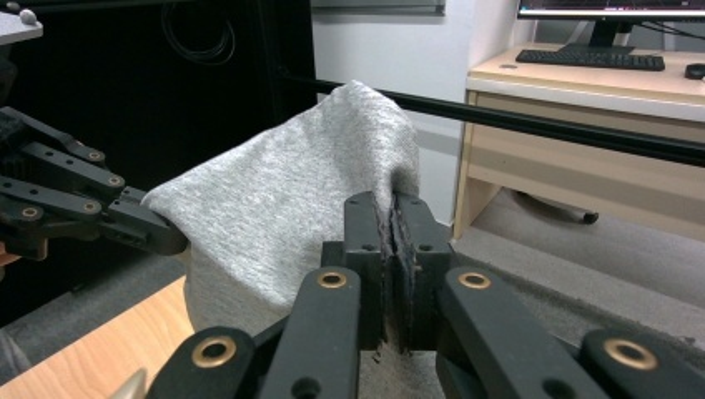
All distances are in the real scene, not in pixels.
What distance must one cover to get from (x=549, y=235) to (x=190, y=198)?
5.580 ft

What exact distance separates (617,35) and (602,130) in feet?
2.775

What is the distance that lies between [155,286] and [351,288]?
63.46 inches

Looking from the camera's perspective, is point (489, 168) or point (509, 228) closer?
point (489, 168)

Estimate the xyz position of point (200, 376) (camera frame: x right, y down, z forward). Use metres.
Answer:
(-0.021, 0.025, 0.050)

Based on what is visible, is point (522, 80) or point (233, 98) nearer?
point (522, 80)

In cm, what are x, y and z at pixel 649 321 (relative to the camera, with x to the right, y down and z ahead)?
(98.1, 40.4, 118.2)

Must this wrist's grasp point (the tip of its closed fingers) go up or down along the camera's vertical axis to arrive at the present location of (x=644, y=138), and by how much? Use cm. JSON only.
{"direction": "up", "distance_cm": 13.2}

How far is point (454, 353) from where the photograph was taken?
0.224ft

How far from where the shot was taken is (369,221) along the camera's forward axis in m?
0.092

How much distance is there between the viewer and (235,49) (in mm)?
1423

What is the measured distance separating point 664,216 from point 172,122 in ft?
5.508

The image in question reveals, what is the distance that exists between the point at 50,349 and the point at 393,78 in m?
1.549

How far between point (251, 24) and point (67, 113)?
2.214 ft

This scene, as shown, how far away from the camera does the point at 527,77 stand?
3.733 ft

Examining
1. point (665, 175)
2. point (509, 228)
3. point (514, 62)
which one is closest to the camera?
point (665, 175)

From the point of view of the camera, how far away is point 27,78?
1.038 metres

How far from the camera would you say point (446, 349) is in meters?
0.071

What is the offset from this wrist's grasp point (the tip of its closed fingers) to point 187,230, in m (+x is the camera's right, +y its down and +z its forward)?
(-0.093, 0.009, 0.071)

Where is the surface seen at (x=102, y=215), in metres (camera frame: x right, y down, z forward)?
(-0.130, 0.008, 0.187)

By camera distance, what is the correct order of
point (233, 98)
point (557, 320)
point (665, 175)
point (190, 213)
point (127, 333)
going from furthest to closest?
point (233, 98) > point (557, 320) > point (665, 175) > point (127, 333) > point (190, 213)

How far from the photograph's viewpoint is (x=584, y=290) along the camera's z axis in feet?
4.293

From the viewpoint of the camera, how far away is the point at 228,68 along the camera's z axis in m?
1.422

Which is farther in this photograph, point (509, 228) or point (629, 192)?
point (509, 228)

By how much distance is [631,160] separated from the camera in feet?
3.494

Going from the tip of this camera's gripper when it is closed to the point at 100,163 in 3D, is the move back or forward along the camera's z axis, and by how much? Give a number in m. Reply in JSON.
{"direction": "forward", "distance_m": 0.097}

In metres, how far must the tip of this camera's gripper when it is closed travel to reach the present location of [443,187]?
1.446
